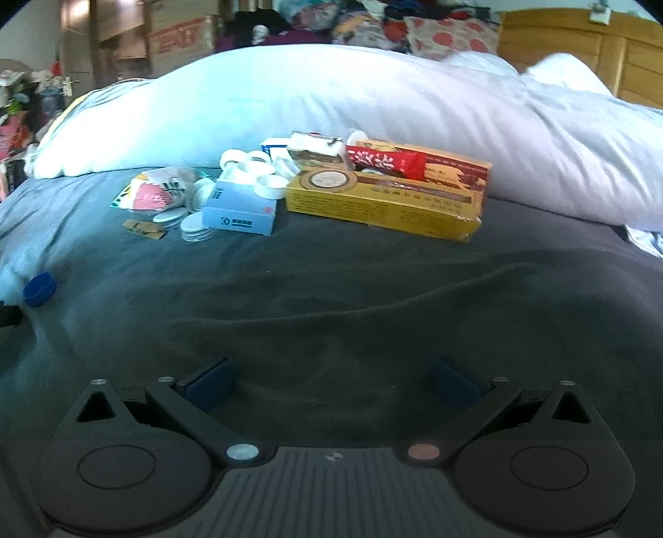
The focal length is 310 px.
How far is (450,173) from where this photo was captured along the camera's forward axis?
25.5cm

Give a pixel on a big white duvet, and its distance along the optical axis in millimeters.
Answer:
(373,103), 318 millimeters

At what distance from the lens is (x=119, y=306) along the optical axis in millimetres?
179

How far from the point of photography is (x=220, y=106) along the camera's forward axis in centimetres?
36.8

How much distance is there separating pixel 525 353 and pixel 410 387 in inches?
2.87

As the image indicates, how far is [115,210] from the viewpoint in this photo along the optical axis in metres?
0.305

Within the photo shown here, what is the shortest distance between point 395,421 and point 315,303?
0.277 ft

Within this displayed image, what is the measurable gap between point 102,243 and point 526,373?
367 millimetres

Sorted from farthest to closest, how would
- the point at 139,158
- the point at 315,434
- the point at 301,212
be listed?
the point at 139,158 → the point at 301,212 → the point at 315,434

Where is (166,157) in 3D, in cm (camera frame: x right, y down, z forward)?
(-27.6, -20.8, 41.6)

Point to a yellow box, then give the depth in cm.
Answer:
(385, 198), 23.7 cm

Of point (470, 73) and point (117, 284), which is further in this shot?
point (470, 73)

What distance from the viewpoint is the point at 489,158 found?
29.2cm

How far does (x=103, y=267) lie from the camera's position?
0.214 metres

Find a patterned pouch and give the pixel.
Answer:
(153, 192)

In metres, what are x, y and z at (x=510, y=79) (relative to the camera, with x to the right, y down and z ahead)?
(0.284, -0.336, 0.357)

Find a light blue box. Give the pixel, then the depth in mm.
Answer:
[240, 207], 238 mm

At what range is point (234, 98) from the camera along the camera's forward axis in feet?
1.185

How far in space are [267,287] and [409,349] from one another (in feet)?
0.314

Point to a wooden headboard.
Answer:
(580, 45)

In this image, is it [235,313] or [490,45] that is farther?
[490,45]

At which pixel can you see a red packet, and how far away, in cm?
(387, 163), 26.6 cm

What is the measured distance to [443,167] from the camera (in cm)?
25.6
